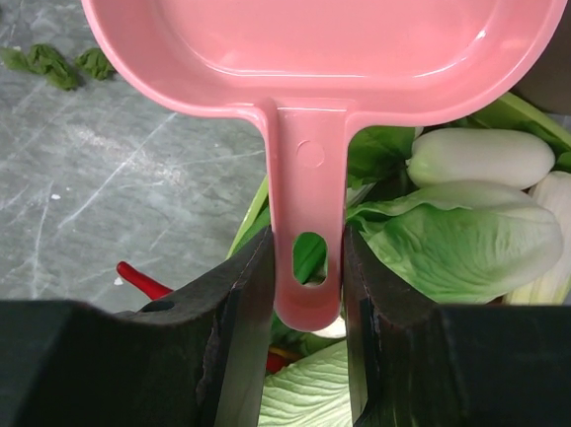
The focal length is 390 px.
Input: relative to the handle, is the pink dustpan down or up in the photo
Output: Up
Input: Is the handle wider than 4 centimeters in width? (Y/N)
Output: N
